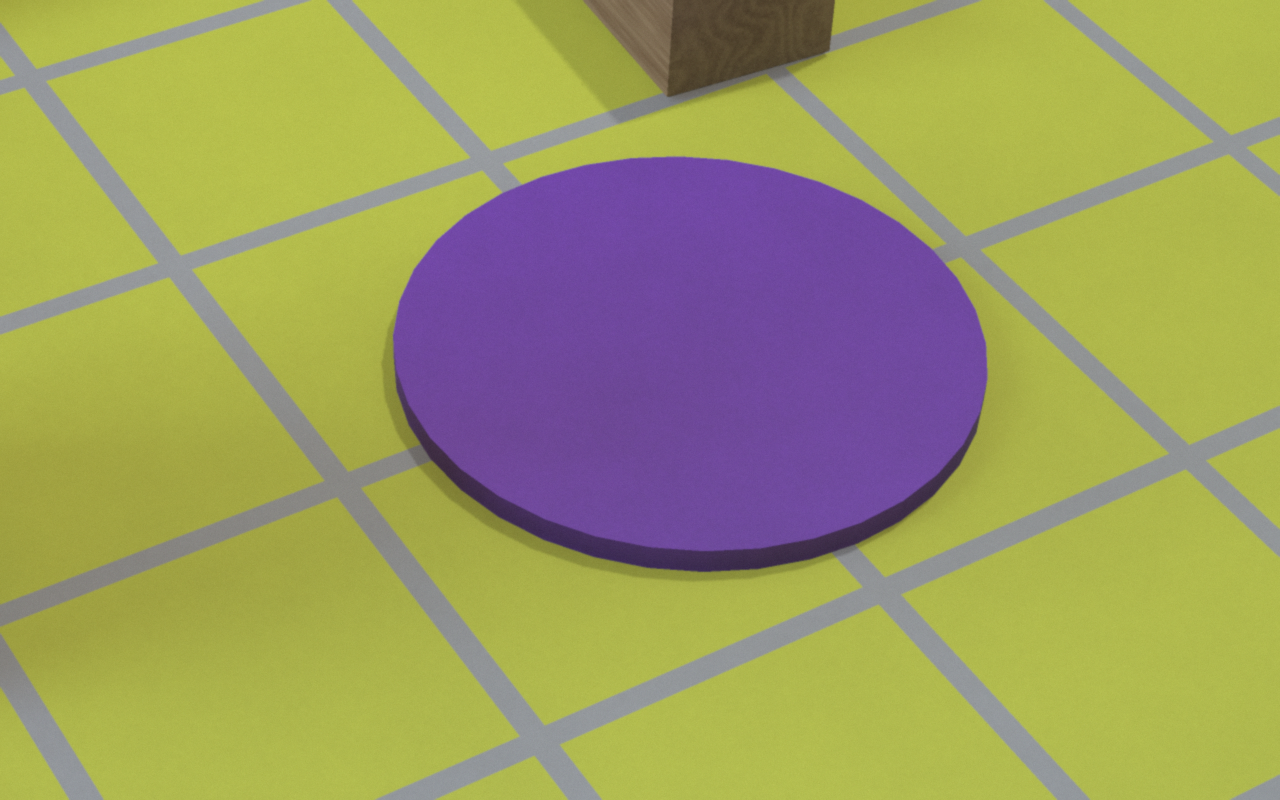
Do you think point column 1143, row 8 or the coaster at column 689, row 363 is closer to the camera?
coaster at column 689, row 363
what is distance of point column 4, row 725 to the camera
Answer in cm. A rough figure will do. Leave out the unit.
37
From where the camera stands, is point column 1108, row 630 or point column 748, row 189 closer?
point column 1108, row 630
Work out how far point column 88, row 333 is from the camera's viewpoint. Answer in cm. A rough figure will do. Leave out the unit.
42
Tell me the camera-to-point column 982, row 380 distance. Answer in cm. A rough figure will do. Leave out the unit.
42
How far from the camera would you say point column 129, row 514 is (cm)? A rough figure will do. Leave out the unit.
40
